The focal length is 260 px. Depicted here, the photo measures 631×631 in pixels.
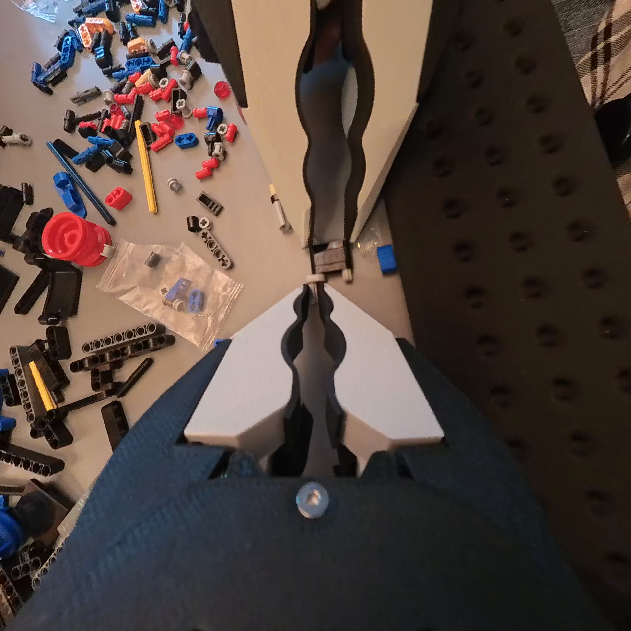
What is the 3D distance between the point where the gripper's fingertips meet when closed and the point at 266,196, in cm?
7.0

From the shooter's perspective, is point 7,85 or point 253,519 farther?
point 7,85

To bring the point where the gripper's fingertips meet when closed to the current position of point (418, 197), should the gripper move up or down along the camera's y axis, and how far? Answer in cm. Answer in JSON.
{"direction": "up", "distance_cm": 4.3}

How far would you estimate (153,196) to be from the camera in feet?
0.591

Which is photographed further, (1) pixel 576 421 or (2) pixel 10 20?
(2) pixel 10 20

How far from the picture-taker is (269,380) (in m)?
0.078

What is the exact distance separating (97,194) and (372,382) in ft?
0.775

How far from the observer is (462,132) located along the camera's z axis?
5.11 inches

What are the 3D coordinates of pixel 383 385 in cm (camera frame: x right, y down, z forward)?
(2.0, 2.0, 7.6)

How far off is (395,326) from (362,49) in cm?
11.7

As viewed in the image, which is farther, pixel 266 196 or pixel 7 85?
pixel 7 85

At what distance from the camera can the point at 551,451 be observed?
108mm

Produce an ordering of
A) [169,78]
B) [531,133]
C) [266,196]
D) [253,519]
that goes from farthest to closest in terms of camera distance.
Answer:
1. [169,78]
2. [266,196]
3. [531,133]
4. [253,519]

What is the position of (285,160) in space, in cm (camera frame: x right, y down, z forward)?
(-1.2, -6.4, 11.0)

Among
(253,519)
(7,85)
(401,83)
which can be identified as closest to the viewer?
(253,519)

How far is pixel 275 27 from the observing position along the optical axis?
0.284 feet

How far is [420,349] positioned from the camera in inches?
5.21

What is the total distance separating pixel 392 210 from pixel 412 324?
0.202ft

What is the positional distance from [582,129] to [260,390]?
18.0 centimetres

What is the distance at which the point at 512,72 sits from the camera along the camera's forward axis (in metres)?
0.129

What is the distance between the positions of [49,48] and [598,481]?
0.453 metres

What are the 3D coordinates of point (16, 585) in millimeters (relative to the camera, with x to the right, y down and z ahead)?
(-182, 165, 161)

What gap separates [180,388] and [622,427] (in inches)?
6.46

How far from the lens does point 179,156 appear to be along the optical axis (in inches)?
7.22

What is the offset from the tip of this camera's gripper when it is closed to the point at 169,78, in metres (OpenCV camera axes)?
(-0.107, -0.157, 0.041)

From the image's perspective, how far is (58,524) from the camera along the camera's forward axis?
16.4cm

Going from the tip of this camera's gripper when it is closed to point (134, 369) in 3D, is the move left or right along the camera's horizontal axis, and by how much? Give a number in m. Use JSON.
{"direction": "left", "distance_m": 0.117}
